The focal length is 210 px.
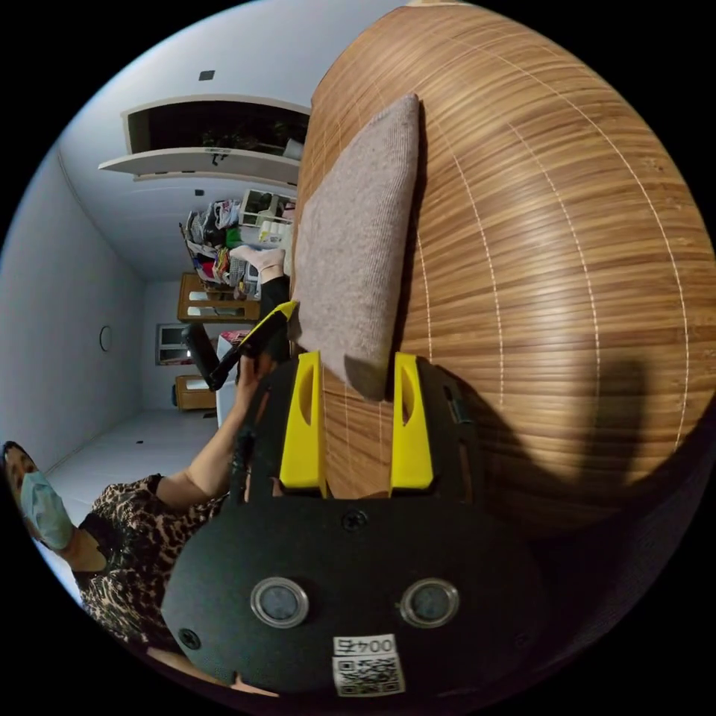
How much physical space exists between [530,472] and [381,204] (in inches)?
10.29

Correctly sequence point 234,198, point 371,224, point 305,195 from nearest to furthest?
1. point 371,224
2. point 305,195
3. point 234,198

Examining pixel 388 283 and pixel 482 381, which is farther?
pixel 388 283

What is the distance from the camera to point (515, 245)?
0.348ft

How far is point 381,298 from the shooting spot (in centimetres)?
19.3

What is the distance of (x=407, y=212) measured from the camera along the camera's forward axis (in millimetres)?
168

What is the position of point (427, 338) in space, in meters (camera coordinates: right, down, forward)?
(0.060, -0.022, 0.181)

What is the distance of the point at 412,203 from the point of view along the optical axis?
0.586 feet

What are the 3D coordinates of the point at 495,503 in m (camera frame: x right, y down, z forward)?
(0.106, 0.111, 0.121)

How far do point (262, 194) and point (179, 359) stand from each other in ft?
15.427

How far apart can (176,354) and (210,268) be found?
3.247 m

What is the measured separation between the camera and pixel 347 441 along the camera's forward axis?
312 millimetres

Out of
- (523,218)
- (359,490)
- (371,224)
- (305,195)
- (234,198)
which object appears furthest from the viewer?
(234,198)

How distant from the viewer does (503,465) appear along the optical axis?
121mm

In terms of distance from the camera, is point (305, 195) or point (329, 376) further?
point (305, 195)

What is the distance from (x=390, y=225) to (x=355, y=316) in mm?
101

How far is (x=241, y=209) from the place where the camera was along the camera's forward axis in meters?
1.927

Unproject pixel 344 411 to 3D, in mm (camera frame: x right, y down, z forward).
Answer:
(-27, 75, 314)

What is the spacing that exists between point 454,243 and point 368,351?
12.9cm

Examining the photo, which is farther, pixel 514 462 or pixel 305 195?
pixel 305 195

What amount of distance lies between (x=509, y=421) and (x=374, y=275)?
0.171m

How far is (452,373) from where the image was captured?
0.157m

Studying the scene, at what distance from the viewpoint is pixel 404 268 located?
19.9cm
